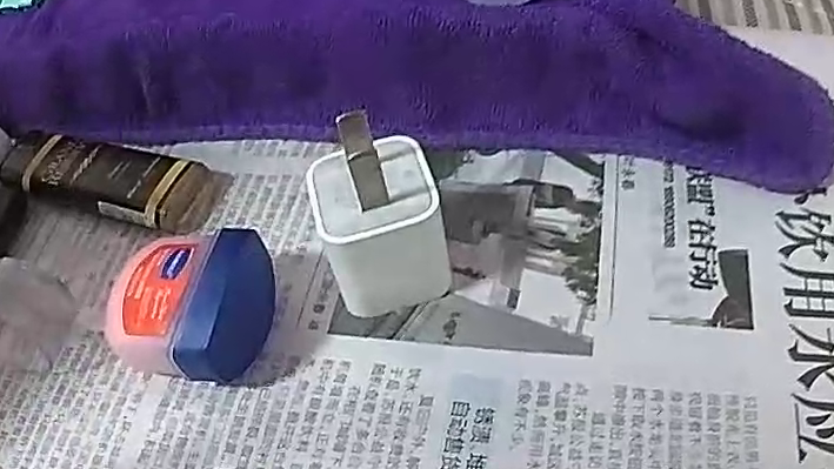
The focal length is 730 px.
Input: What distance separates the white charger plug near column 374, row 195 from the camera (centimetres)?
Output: 14.7 cm
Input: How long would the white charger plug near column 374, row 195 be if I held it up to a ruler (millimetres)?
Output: 45 mm
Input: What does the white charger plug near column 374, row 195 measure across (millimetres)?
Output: 26 mm
